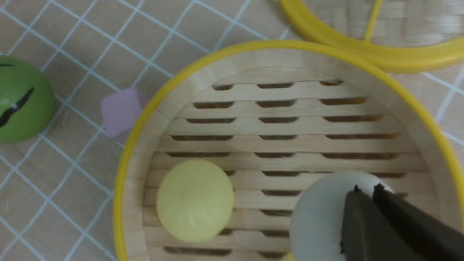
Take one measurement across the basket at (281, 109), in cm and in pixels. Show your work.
Actual span: about 20.8 cm
Edge pixels: (119, 163), (442, 134)
Span in the image = sqrt((442 - 119)^2 + (163 - 134)^2) = 324 px
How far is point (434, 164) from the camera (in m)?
0.212
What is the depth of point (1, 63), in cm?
26.6
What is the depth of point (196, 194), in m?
0.206
